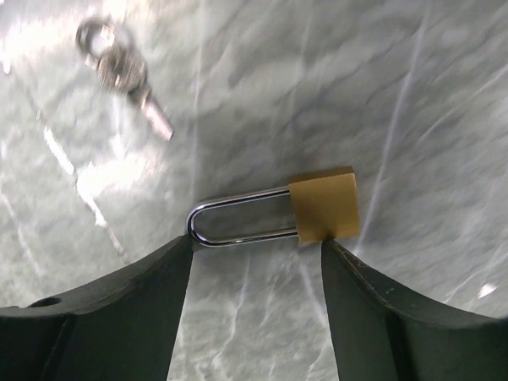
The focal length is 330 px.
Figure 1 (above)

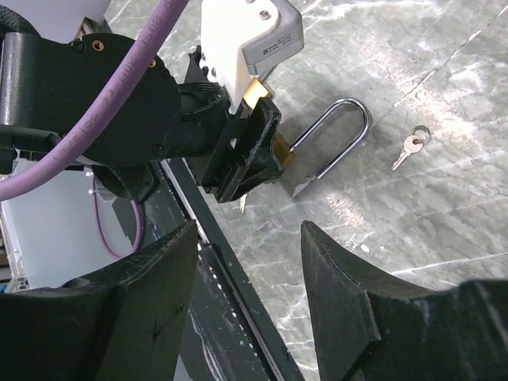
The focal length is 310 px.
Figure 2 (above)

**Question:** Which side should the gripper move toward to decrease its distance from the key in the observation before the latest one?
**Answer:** Left

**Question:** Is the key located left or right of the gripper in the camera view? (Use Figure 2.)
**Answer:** Right

